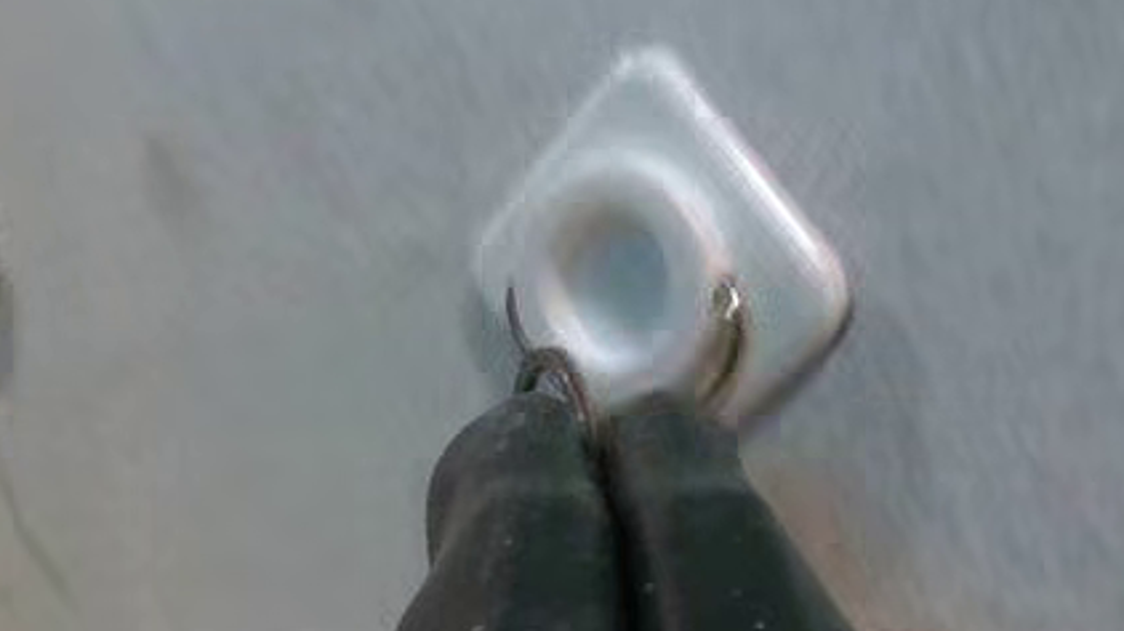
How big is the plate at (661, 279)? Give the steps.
Real size ≈ 3.3 cm
Endpoints: (583, 376), (759, 160)
Size in the image = √((759 − 583)² + (376 − 160)²) = 279 px
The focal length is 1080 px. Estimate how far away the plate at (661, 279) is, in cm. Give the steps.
Depth = focal length × real size ÷ size in the image = 1080 × 3.3 ÷ 279 = 12.8 cm
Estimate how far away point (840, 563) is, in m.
0.12
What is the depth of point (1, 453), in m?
0.28
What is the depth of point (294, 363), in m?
0.18
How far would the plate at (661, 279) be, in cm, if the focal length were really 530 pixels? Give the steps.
Depth = focal length × real size ÷ size in the image = 530 × 3.3 ÷ 279 = 6.3 cm
